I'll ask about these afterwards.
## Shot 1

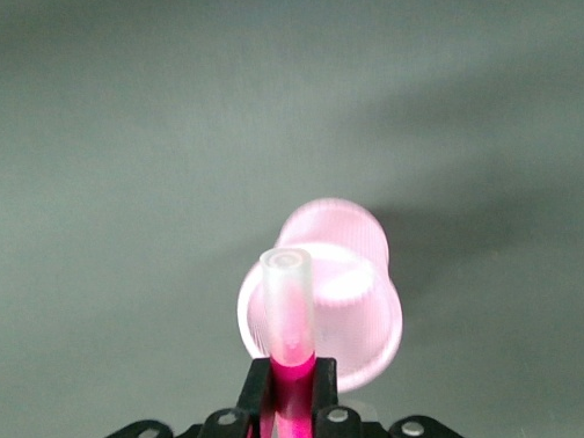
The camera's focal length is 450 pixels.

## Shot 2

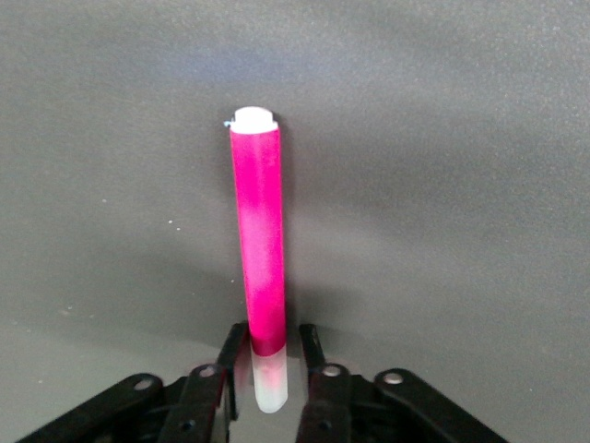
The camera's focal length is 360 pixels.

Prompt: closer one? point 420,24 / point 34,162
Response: point 420,24

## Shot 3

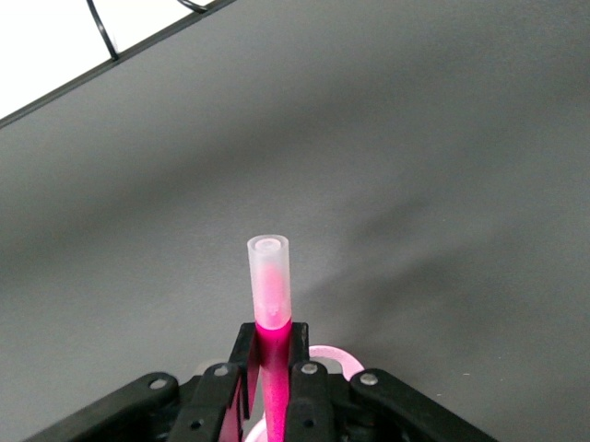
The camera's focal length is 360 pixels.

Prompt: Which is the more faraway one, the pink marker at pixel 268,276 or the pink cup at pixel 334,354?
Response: the pink cup

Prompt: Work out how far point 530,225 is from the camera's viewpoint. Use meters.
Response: 0.276 m

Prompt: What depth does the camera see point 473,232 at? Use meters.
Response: 0.281 m

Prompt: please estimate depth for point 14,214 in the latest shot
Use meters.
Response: 0.319 m

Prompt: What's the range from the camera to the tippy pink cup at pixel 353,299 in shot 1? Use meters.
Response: 0.339 m

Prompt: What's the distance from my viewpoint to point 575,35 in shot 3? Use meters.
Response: 0.268 m

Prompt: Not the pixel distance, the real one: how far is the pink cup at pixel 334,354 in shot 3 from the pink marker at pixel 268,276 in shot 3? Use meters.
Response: 0.177 m

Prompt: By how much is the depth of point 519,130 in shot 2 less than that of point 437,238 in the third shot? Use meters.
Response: 0.174 m

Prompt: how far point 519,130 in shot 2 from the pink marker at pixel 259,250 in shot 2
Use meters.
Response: 0.092 m

